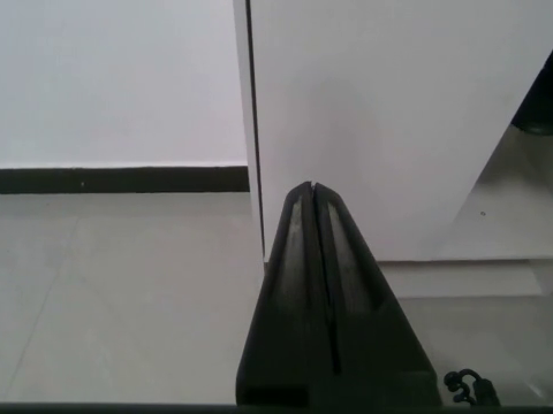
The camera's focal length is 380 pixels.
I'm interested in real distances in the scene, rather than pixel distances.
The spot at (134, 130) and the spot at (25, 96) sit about 14.6 cm from each other.
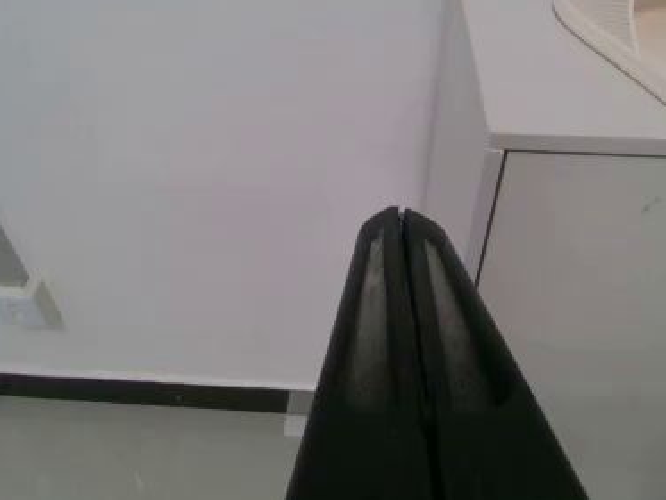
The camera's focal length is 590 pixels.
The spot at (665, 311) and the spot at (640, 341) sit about 2.7 cm from each other.
